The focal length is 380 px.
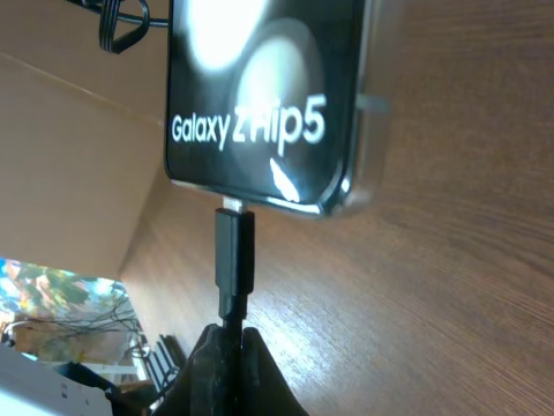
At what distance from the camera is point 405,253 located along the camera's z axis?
1.131ft

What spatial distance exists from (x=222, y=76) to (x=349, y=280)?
1.080 ft

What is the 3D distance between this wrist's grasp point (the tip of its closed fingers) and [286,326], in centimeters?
34.8

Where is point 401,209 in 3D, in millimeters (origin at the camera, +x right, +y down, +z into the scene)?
(113, 2, 360)

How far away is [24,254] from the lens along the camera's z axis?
2.541ft

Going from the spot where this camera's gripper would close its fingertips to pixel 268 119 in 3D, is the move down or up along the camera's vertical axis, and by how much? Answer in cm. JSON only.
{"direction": "up", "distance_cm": 5.0}

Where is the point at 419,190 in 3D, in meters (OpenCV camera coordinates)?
(0.127, -0.016, 0.351)

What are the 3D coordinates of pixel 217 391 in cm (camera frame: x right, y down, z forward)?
(-1.0, 3.1, 6.2)

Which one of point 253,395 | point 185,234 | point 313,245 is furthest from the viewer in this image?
point 185,234

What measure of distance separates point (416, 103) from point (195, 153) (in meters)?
0.341

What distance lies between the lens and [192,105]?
90mm

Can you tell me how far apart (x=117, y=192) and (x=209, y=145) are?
0.830 meters

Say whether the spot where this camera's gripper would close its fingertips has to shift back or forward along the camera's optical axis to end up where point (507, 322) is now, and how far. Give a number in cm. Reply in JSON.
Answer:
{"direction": "forward", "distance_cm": 17.9}

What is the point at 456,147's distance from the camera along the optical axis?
1.104 ft

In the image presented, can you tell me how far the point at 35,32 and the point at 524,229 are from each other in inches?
32.53

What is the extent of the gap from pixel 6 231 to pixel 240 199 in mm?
879

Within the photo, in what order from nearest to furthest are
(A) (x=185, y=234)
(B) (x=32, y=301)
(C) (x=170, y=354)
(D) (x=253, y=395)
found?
1. (D) (x=253, y=395)
2. (C) (x=170, y=354)
3. (A) (x=185, y=234)
4. (B) (x=32, y=301)

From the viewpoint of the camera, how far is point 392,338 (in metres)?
0.331

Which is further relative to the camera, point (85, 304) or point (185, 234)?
point (85, 304)

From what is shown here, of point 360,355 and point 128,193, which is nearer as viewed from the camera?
point 360,355

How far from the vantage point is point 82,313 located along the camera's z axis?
217.2 cm

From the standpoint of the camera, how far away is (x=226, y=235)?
0.086 metres

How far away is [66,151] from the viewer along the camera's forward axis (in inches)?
29.77

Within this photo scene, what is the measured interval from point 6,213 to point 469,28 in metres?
0.852

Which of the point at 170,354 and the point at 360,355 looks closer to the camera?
the point at 360,355

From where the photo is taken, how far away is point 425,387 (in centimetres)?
30.1

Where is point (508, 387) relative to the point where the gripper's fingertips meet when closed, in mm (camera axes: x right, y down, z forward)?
(162, 84, 169)
